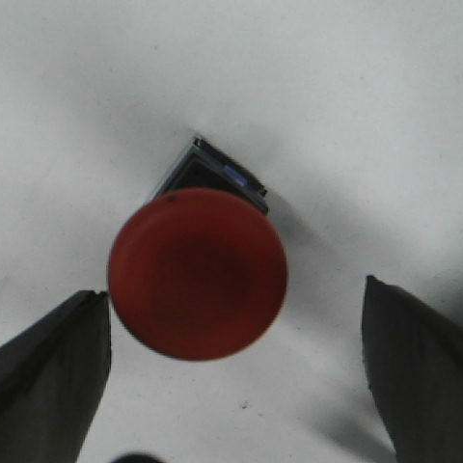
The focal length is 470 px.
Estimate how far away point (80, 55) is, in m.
0.158
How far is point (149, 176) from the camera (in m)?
0.170
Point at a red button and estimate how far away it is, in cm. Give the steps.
Location: (199, 270)
Edge pixels: (108, 273), (286, 273)
Size in pixels = 286 - 108 = 178 px
True size ≈ 3.8 cm
Distance = focal length * true size / size in pixels = 470 * 3.8 / 178 = 10.0 cm
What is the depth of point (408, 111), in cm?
17.1
